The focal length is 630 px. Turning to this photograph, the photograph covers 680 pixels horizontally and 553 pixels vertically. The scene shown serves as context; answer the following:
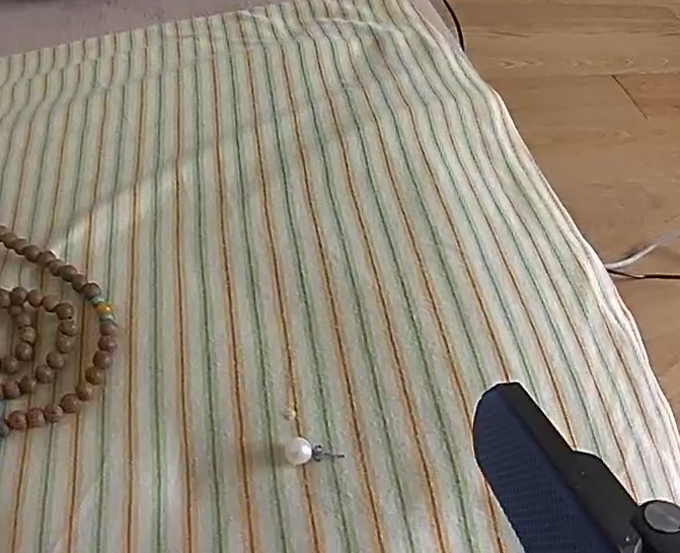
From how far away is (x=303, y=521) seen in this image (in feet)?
0.59

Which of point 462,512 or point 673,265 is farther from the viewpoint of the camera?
point 673,265

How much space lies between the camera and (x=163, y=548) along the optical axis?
17.2 cm

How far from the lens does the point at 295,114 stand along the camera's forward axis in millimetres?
288

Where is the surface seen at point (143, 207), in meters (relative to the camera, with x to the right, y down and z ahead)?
(-0.082, -0.028, 0.251)

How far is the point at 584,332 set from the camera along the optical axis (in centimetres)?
23.2

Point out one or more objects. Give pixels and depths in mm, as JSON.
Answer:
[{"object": "lone pearl earring", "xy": [304, 452], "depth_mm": 193}]

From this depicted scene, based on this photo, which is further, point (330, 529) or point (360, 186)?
point (360, 186)

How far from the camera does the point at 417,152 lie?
0.28m

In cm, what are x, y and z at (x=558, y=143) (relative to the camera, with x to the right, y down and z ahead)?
(30.6, -17.2, 81.1)

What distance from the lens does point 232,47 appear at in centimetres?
32.8

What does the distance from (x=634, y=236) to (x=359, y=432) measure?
63.2cm

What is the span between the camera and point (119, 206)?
24.9 cm

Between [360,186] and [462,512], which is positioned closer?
[462,512]

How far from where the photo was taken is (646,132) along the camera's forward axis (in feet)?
2.74

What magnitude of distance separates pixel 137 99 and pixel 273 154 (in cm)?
8.2

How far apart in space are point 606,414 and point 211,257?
6.35 inches

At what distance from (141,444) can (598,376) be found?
0.16 metres
